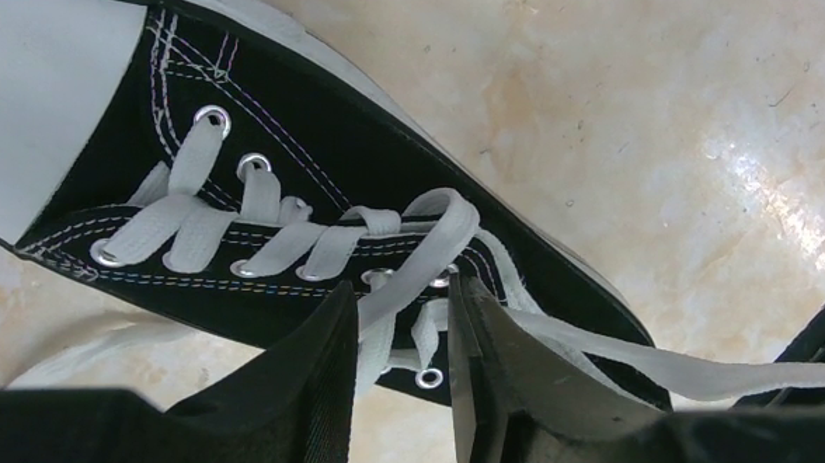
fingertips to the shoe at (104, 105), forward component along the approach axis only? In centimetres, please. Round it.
3
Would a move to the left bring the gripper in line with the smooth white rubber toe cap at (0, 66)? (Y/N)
Y
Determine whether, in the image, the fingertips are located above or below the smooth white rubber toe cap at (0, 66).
below
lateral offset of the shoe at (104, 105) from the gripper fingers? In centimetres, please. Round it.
left by 7
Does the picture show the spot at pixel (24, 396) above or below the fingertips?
below
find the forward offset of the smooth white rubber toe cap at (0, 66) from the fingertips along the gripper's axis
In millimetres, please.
30
